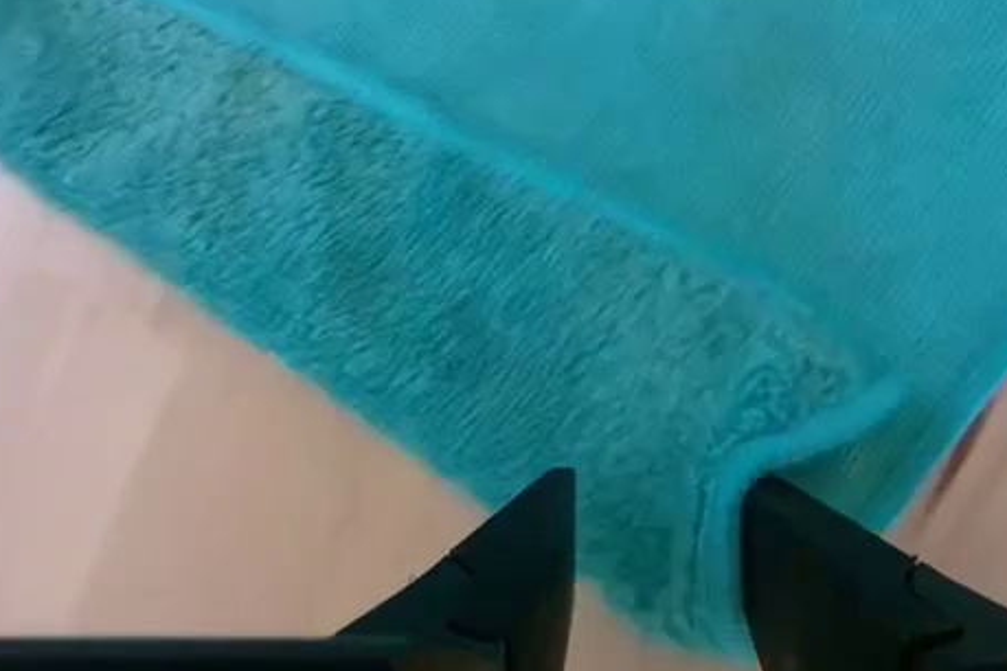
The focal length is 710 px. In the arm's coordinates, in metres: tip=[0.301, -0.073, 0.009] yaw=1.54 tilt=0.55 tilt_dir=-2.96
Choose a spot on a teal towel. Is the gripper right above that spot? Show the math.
Teal towel: at (617, 224)
Going straight down, the gripper lands at: (655, 512)
Error right in the picture ≈ -0.006 m
Error up in the picture ≈ 0.052 m
Picture right, in the arm's axes = (cos(yaw), sin(yaw)) = (cos(1.54), sin(1.54)) = (0.031, 1.000)
Picture up, in the arm's axes = (-sin(yaw), cos(yaw)) = (-1.000, 0.031)
Move = error right × picture right + error up × picture up = -0.006 × (0.031, 1.000) + 0.052 × (-1.000, 0.031) = (-0.052, -0.004) m
New position = tip + move = (0.301, -0.073) + (-0.052, -0.004) = (0.249, -0.077) m
Length of the move = √((-0.052)² + (-0.004)²) = 0.052 m
Lined up (within 0.02 m)? 0.052 ≥ 0.02, so no
